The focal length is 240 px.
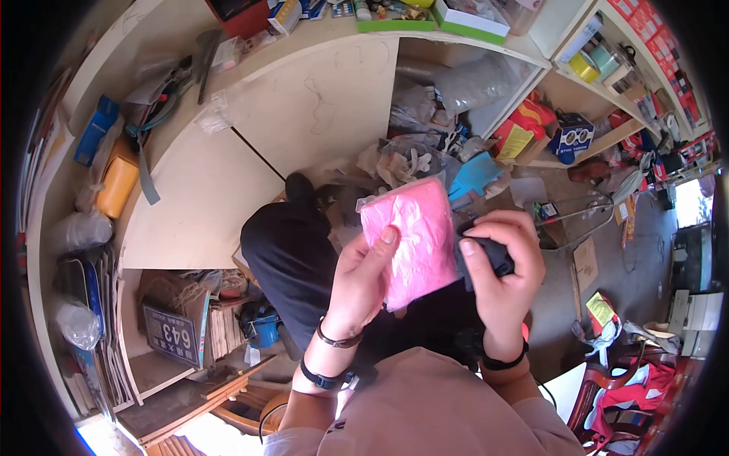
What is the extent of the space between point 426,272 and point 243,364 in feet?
4.39

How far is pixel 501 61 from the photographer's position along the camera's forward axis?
0.55 m

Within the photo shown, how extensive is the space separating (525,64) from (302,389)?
36.67 inches

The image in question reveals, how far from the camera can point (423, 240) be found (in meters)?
0.23

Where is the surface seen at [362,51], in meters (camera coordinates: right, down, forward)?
(-0.025, -0.379, 0.400)

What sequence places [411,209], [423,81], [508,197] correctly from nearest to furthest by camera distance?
1. [411,209]
2. [423,81]
3. [508,197]

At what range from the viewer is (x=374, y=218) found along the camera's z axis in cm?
21.8

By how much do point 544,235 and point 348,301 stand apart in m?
1.38

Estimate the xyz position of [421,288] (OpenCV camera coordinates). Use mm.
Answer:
(52, 66, 248)

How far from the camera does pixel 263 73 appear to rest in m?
0.34

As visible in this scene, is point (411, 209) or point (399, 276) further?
point (399, 276)

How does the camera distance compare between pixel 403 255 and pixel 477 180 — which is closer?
pixel 403 255

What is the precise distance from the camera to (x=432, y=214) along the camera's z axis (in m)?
0.22

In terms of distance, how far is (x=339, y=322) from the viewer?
0.23 m

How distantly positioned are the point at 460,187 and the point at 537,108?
0.48 meters

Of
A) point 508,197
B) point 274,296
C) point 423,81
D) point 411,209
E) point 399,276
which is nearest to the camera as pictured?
point 411,209

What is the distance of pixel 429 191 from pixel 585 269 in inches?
68.86

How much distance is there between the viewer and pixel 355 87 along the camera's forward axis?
51.4cm

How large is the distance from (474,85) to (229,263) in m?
1.10

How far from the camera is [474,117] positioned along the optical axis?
842mm

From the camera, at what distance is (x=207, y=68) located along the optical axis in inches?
12.15

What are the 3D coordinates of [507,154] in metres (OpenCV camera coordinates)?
(0.697, -0.387, 1.044)
